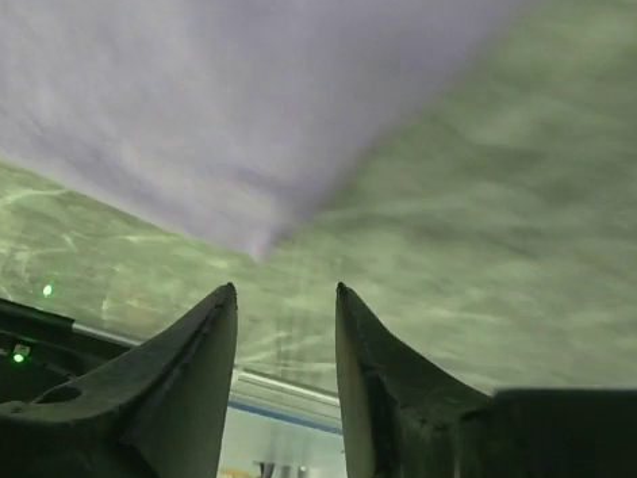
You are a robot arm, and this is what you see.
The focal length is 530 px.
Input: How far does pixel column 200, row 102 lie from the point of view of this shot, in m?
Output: In this image, the depth of pixel column 200, row 102 is roughly 0.125 m.
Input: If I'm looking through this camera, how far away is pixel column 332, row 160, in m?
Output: The depth of pixel column 332, row 160 is 0.137 m.
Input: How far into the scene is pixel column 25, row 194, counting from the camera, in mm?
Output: Relative to the camera, pixel column 25, row 194 sits at a depth of 171 mm.
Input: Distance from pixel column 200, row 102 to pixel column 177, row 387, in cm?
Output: Measured point to point, pixel column 177, row 387 and pixel column 200, row 102 are 6.9 cm apart.
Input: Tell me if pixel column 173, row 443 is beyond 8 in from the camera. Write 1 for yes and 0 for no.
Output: 0
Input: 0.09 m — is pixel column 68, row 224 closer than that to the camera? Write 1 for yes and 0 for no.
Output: 0
